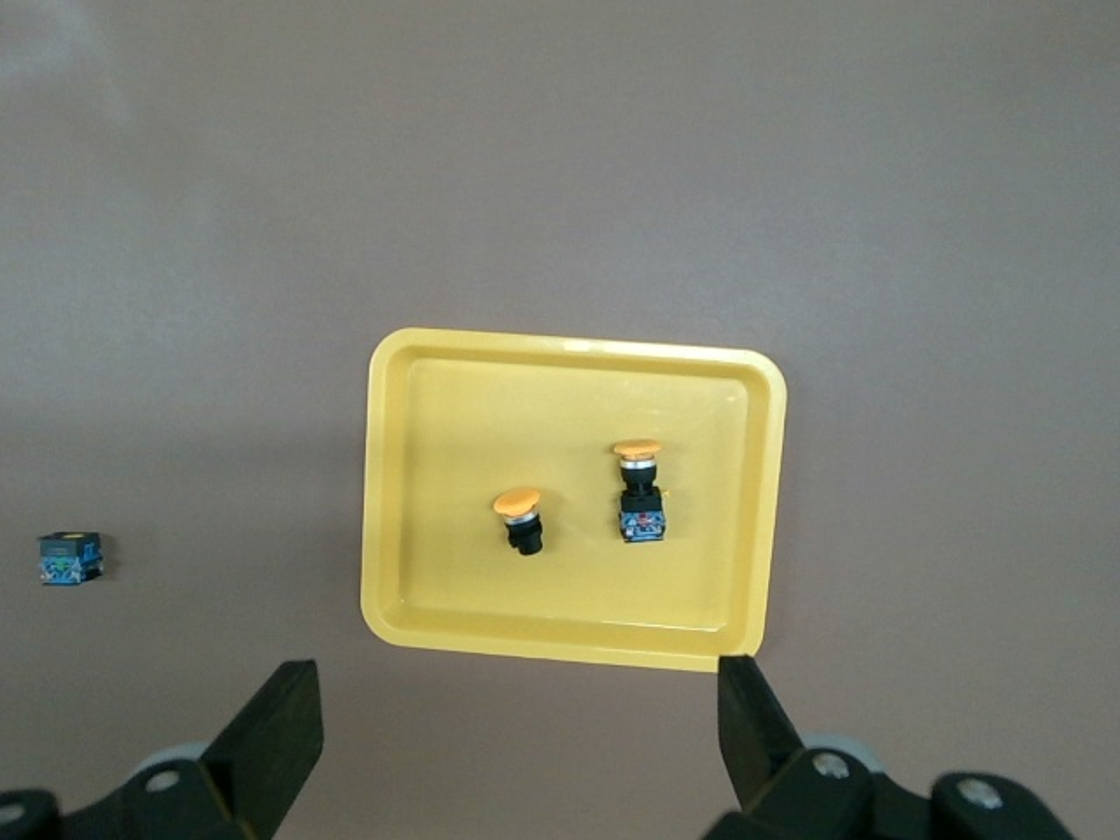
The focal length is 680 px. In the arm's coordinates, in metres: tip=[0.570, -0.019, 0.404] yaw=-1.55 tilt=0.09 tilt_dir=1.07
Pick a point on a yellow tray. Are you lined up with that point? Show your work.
Yellow tray: pixel (480, 415)
Where the gripper would land: (584, 458)
Offset right in the image: about -0.087 m
Offset up in the image: about 0.037 m
Image right, in the arm's axes = (cos(yaw), sin(yaw)) = (cos(-1.55), sin(-1.55)) = (0.021, -1.000)
Image up, in the arm's axes = (-sin(yaw), cos(yaw)) = (1.000, 0.021)
Move = offset right * image right + offset up * image up = -0.087 * (0.021, -1.000) + 0.037 * (1.000, 0.021) = (0.035, 0.088) m
Target = tip + move = (0.570, -0.019) + (0.035, 0.088) = (0.605, 0.069) m
Distance to move = sqrt(0.035^2 + 0.088^2) = 0.095 m
Lined up (within 0.02 m)? 0.095 >= 0.02, so no
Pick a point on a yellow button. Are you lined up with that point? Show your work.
Yellow button: pixel (515, 503)
Where the gripper would land: (584, 458)
Offset right in the image: about -0.055 m
Offset up in the image: about -0.032 m
Image right, in the arm's axes = (cos(yaw), sin(yaw)) = (cos(-1.55), sin(-1.55)) = (0.021, -1.000)
Image up, in the arm's axes = (-sin(yaw), cos(yaw)) = (1.000, 0.021)
Move = offset right * image right + offset up * image up = -0.055 * (0.021, -1.000) + (-0.032) * (1.000, 0.021) = (-0.033, 0.054) m
Target = tip + move = (0.570, -0.019) + (-0.033, 0.054) = (0.537, 0.035) m
Distance to move = sqrt((-0.033)^2 + 0.054^2) = 0.063 m
Lined up (within 0.02 m)? 0.063 >= 0.02, so no
